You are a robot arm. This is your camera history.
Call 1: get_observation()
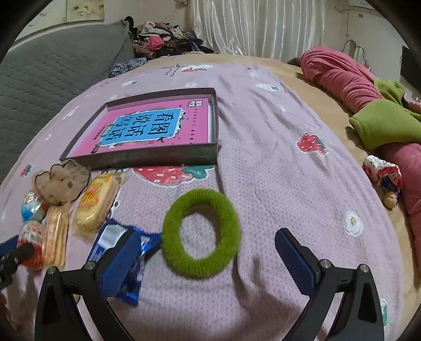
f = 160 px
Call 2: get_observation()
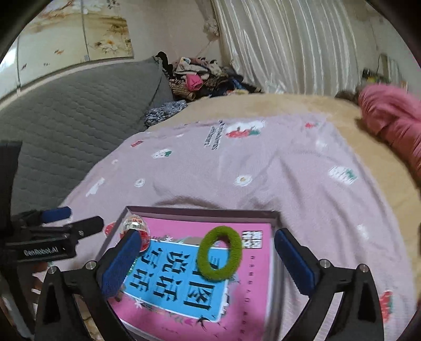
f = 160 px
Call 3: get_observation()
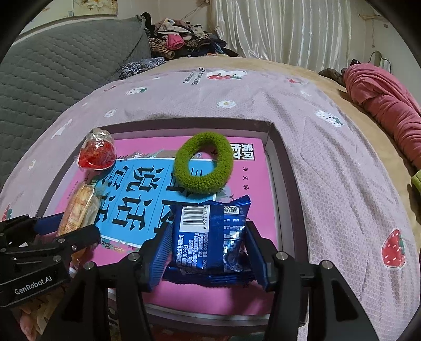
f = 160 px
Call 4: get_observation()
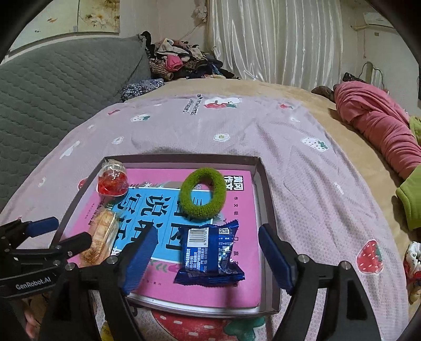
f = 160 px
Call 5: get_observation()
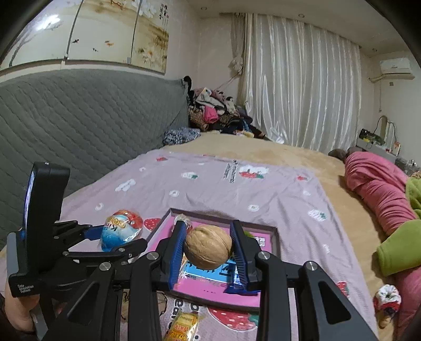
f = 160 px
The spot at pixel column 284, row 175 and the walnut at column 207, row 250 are 73.8 centimeters apart.
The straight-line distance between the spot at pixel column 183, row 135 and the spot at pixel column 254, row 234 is 103.2 centimeters.
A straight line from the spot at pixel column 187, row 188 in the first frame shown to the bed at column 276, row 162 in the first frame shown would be 12.4 centimeters long.
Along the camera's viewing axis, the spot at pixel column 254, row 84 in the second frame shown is 183.0 centimeters out.
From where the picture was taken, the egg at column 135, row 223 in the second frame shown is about 24.7 centimeters away.
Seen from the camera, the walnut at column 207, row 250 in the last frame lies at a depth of 9.3 centimeters.
